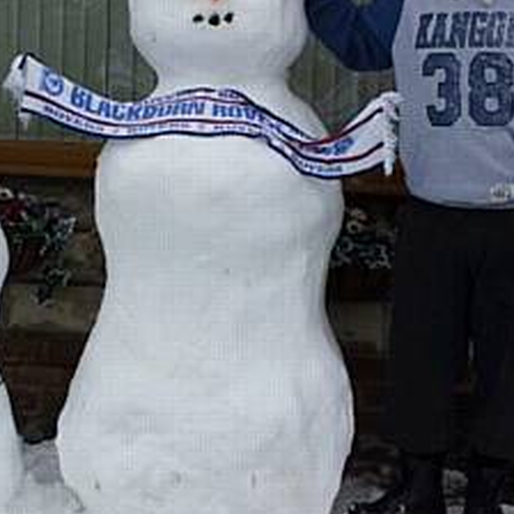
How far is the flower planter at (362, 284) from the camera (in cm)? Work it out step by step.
Edge pixels: (327, 282), (390, 284)
Actual size ≈ 23.4 cm
Apparent size = √((390 - 327)² + (284 - 282)²) = 63 px
Focal length ≈ 1360 px
Distance = focal length · actual size / apparent size = 1360 · 23.4 / 63 = 505.1 cm
